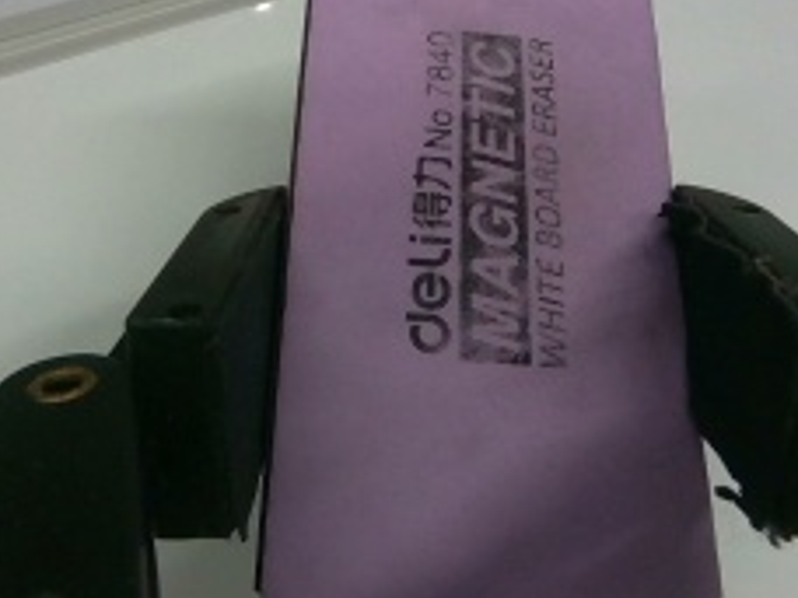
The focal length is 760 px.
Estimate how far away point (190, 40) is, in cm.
20.0
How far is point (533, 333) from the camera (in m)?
0.084
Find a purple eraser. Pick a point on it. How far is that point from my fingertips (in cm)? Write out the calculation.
Where the fingertips would meet: pixel (474, 234), depth ≈ 11.2 cm
Purple eraser: pixel (491, 491), depth ≈ 7.8 cm
Forward = object depth - fingertip depth = 7.8 - 11.2 = -3.4 cm
Right of the fingertips ≈ -0.1 cm
Down from the fingertips ≈ 2.6 cm
Total distance = √(forward² + right² + down²) = √((-3.4)² + (-0.1)² + 2.6²) = 4.3 cm
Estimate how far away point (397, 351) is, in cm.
8.2
